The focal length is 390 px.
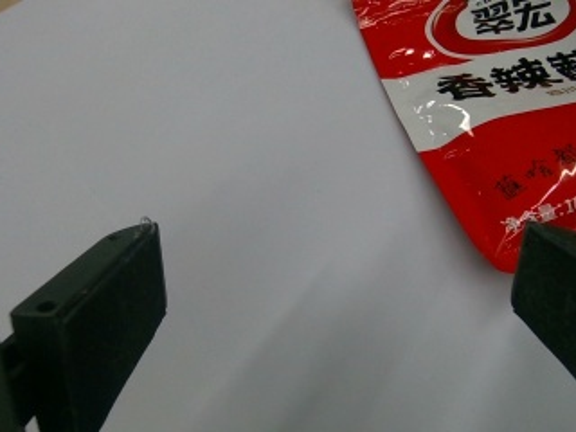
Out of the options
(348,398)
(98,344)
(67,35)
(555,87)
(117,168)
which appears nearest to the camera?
(98,344)

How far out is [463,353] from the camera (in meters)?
0.129

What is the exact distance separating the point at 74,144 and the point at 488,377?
0.751 feet

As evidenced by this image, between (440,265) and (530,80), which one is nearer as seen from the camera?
(440,265)

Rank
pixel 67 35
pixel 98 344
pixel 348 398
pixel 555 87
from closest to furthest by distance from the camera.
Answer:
1. pixel 98 344
2. pixel 348 398
3. pixel 555 87
4. pixel 67 35

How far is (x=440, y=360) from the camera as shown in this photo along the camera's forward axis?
0.425 ft

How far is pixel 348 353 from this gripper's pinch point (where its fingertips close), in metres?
0.048

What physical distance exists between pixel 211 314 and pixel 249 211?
48 millimetres

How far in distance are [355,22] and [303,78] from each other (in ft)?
0.194

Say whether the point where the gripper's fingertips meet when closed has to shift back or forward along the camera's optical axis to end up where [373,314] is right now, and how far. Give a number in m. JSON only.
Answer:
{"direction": "forward", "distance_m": 0.029}

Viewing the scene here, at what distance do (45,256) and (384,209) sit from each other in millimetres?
155

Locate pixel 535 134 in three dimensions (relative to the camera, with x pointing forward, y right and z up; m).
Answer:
(0.153, 0.099, 0.033)

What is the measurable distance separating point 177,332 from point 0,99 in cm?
21.8

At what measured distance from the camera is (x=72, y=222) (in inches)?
7.50

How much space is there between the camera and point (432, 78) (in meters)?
0.199

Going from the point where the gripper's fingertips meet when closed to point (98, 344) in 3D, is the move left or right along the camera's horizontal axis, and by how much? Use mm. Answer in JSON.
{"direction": "left", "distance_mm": 45}

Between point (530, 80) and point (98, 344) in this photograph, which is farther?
point (530, 80)

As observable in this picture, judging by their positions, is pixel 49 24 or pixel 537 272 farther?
pixel 49 24

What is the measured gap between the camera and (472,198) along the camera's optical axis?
0.148 meters

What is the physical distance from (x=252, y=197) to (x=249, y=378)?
79mm

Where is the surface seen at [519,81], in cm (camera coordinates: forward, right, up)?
(18.4, 11.1, 6.4)

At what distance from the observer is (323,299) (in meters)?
0.148

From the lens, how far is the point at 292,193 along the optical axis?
17.8 centimetres

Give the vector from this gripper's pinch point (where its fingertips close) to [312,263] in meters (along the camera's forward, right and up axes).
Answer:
(0.044, -0.002, -0.012)

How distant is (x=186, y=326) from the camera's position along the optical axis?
0.152m

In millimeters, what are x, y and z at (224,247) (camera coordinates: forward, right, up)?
(169, -27, -14)

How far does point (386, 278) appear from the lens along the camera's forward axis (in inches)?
5.85
